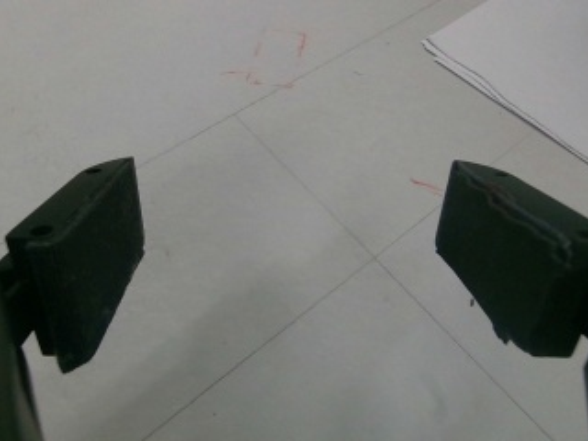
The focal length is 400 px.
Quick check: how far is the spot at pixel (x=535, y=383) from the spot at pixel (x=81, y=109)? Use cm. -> Just about 21.4 cm.
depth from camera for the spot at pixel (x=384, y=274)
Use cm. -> It's about 15.1 cm away.
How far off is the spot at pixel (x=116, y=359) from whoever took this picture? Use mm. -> Estimated at 130 mm.
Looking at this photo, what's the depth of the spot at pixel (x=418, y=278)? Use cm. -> Maybe 15.1 cm.
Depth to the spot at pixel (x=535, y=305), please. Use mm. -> I'd say 77 mm.
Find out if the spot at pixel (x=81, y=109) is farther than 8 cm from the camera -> yep
